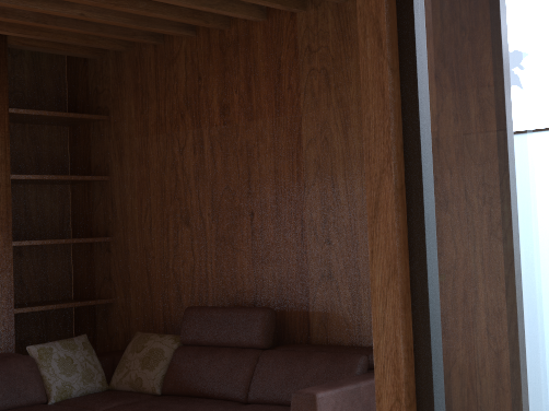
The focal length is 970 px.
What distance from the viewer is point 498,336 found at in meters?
2.56

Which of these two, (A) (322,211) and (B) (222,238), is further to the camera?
(B) (222,238)

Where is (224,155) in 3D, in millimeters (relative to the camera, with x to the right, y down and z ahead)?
(-276, -281, 5486)

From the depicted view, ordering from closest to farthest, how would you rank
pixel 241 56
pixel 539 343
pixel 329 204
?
pixel 539 343
pixel 329 204
pixel 241 56

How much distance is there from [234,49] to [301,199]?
3.18 ft

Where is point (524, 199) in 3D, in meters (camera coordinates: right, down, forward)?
(0.65, -0.02, 2.50)

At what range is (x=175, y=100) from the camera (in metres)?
5.76

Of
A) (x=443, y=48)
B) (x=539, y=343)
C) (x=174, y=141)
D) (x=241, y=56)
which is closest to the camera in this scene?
(x=539, y=343)

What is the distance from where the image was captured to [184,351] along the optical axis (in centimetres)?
529

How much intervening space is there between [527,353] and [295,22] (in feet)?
9.85

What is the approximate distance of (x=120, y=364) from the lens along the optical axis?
5.52 metres

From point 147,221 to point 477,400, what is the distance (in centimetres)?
360

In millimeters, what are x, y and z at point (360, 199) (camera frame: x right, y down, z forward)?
(430, -30, 4840)

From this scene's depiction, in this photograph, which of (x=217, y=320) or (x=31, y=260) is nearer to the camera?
(x=217, y=320)

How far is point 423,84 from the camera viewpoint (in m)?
2.71

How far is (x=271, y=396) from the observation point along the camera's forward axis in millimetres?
4732

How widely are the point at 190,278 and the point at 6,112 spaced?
1404mm

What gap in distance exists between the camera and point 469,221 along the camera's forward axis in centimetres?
261

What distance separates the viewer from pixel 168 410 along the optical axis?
15.6 feet

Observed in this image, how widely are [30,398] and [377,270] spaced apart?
3011 millimetres

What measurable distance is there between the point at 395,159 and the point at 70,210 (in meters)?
4.09

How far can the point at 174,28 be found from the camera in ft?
18.1

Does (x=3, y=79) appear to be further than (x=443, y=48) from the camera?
Yes
